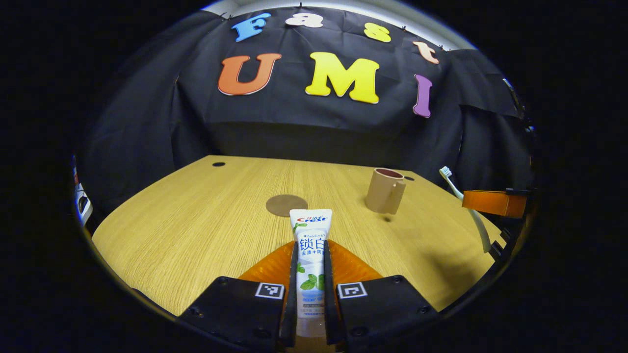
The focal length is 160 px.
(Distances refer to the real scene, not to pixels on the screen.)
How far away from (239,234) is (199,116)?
657 mm

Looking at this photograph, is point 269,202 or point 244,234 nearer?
point 244,234

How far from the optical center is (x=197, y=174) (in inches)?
14.89

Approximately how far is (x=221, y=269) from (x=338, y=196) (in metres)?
0.295

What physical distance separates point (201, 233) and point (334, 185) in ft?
1.136

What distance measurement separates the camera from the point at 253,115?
0.567m

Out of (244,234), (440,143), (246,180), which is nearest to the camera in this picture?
(244,234)

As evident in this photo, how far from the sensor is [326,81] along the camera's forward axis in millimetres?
557

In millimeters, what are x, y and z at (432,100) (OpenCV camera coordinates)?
(715, -534, 605)

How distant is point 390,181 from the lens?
272 mm

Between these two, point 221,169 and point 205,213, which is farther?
point 221,169

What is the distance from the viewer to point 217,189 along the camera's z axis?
12.53 inches

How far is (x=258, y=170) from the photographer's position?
47.5 cm

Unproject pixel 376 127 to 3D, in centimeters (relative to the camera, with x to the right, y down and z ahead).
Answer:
(29.3, -27.3, 64.5)

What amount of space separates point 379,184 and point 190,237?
348mm

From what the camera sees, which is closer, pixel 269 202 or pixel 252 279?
pixel 252 279

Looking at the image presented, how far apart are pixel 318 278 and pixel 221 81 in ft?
2.683

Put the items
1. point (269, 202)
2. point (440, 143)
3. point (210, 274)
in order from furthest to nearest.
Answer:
1. point (440, 143)
2. point (269, 202)
3. point (210, 274)

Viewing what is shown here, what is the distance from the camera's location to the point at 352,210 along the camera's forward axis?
1.002 ft

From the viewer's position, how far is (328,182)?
17.67 inches

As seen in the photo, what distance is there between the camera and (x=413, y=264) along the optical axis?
16.3cm

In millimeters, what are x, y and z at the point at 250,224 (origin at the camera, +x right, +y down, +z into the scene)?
(-98, 81, 228)

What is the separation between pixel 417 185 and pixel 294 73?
733 millimetres
